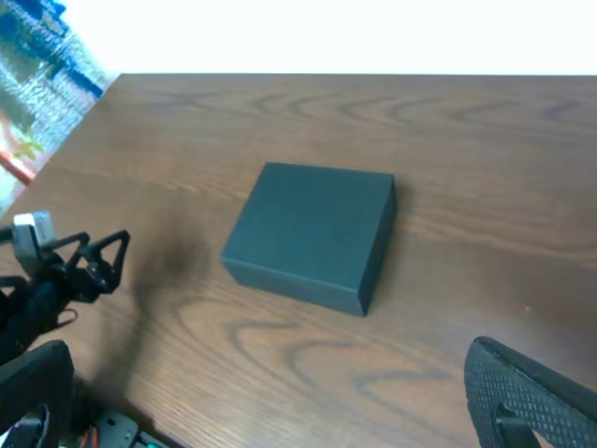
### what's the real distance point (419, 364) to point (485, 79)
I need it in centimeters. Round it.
51

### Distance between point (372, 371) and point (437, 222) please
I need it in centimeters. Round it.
23

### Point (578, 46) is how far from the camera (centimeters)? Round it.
66

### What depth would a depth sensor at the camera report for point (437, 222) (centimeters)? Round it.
60

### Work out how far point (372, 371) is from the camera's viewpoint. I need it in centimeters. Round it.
51

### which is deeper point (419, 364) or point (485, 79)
point (485, 79)

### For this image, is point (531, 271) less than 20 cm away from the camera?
No

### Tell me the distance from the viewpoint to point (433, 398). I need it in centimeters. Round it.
48

